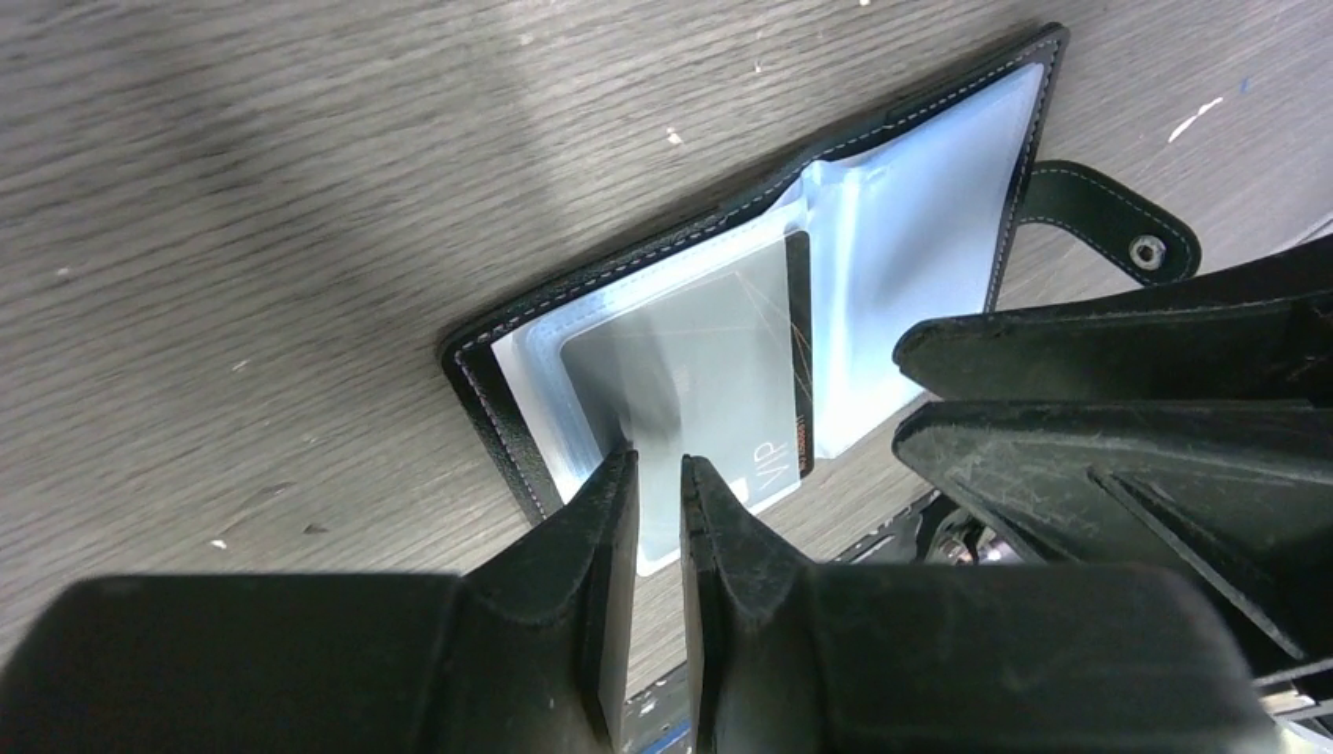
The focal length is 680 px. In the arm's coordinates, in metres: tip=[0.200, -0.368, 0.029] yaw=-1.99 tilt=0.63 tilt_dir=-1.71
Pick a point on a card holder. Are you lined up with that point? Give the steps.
Card holder: pixel (701, 346)
Going straight down, the gripper lands at: (641, 448)
Offset right in the picture: about 0.017 m
Offset up in the picture: about 0.022 m
Picture right, in the arm's axes = (cos(yaw), sin(yaw)) = (cos(-1.99), sin(-1.99)) = (-0.407, -0.913)
Picture up, in the arm's axes = (-sin(yaw), cos(yaw)) = (0.913, -0.407)
Move = offset right * picture right + offset up * picture up = 0.017 * (-0.407, -0.913) + 0.022 * (0.913, -0.407) = (0.013, -0.024) m
Target = tip + move = (0.200, -0.368) + (0.013, -0.024) = (0.213, -0.392) m
Length of the move = sqrt(0.013^2 + (-0.024)^2) = 0.027 m
Lined up (within 0.02 m)? 0.027 >= 0.02, so no
